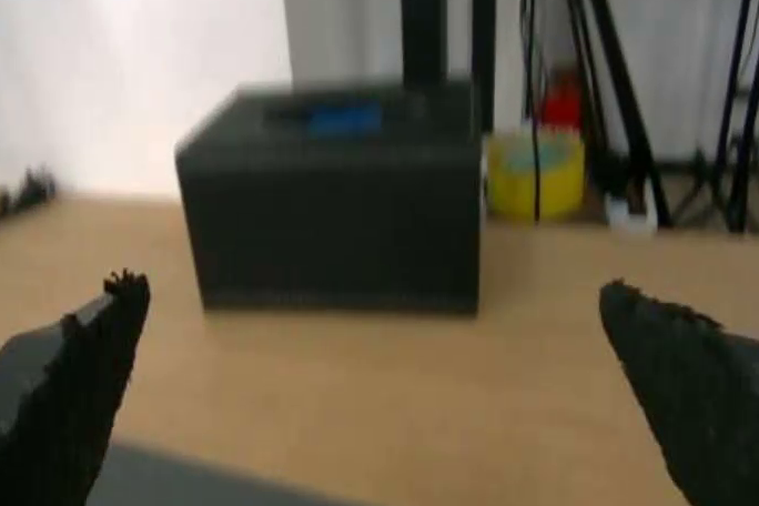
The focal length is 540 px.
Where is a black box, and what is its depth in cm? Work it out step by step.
Position in the image: (327, 198)
Edge pixels: (182, 197), (481, 197)
Size in pixels = 481 - 182 = 299 px
Real size: about 19.5 cm
Distance from the camera = focal length * real size / size in pixels = 540 * 19.5 / 299 = 35.2 cm
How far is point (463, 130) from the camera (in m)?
0.339
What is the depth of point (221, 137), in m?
0.370
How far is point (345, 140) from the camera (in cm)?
34.7
